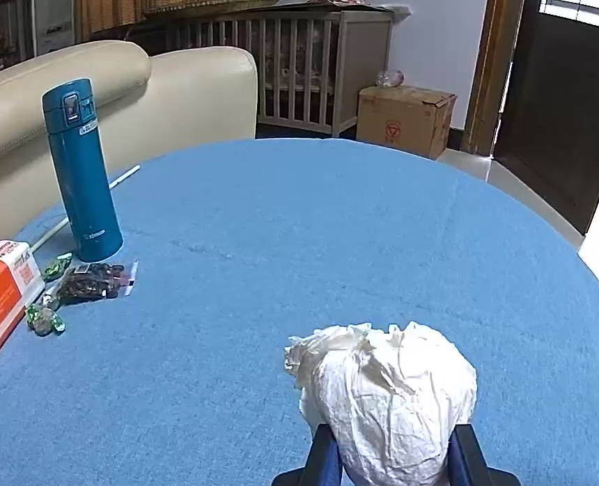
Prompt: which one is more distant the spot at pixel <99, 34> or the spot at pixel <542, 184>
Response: I'd go with the spot at pixel <99, 34>.

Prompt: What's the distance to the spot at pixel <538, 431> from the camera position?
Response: Looks like 0.27 m.

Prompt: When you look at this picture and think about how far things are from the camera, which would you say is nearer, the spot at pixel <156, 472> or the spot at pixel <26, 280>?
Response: I'd say the spot at pixel <156, 472>.

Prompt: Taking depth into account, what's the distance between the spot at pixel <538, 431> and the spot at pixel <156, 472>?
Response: I get 0.30 m.

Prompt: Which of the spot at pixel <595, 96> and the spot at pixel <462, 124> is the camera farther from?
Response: The spot at pixel <462, 124>, by depth.

